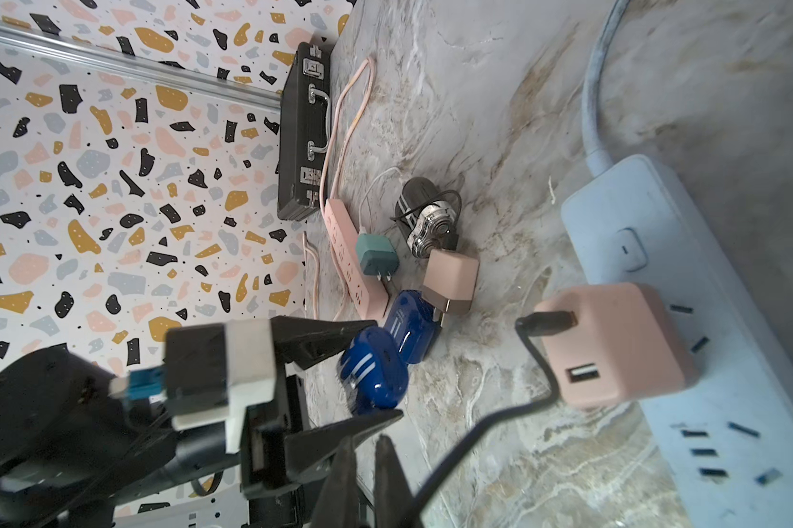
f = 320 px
measured fingertip distance to the pink adapter at column 618, row 344 = 9 cm.
